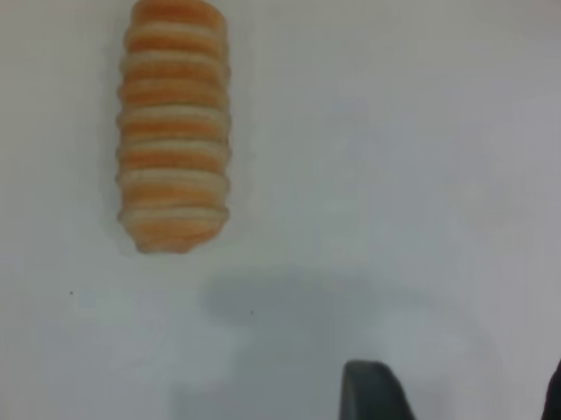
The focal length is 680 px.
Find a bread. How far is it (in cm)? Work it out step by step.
Pixel: (176, 125)
Opposite edges: (117, 122), (230, 124)
Span in the image = √((230 - 117)² + (124 - 122)²) = 113 px
Real span ≈ 6.3 cm
Depth = focal length · real span / span in the image = 680 · 6.3 / 113 = 37.9 cm
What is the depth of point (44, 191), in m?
0.401
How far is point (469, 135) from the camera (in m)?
0.416
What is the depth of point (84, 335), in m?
0.393
